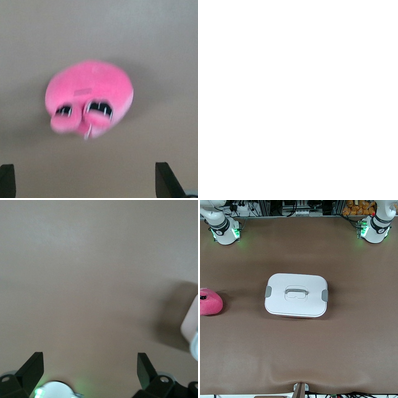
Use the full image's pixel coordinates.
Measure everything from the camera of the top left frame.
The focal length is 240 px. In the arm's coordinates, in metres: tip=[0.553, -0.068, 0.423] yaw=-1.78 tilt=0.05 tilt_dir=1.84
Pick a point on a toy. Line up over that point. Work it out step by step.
Toy: at (89, 94)
Where the gripper would land: (101, 89)
Offset right in the picture ≈ -0.023 m
Offset up in the picture ≈ -0.007 m
Picture right, in the arm's axes = (cos(yaw), sin(yaw)) = (cos(-1.78), sin(-1.78)) = (-0.208, -0.978)
Picture up, in the arm's axes = (-sin(yaw), cos(yaw)) = (0.978, -0.208)
Move = offset right × picture right + offset up × picture up = -0.023 × (-0.208, -0.978) + (-0.007) × (0.978, -0.208) = (-0.002, 0.024) m
Goal = tip + move = (0.553, -0.068) + (-0.002, 0.024) = (0.551, -0.044) m
Distance to move = √((-0.002)² + 0.024²) = 0.024 m
Lined up already (within 0.02 m)? 0.024 ≥ 0.02, so no
